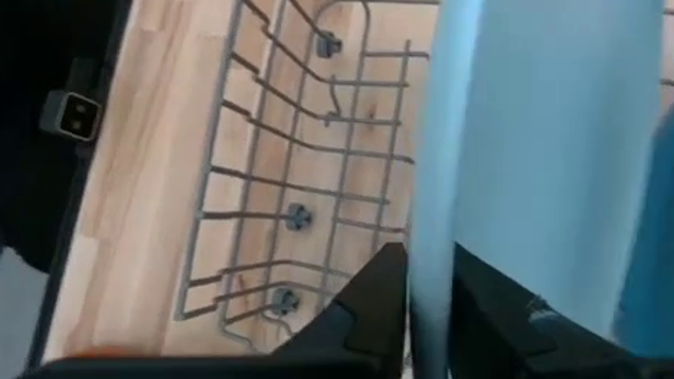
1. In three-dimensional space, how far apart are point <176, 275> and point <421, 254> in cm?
44.3
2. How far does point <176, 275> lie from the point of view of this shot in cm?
48.3
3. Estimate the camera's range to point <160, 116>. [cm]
52.0
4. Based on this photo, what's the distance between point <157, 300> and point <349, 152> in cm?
24.5
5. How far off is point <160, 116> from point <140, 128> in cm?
2.8
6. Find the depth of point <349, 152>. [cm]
44.0
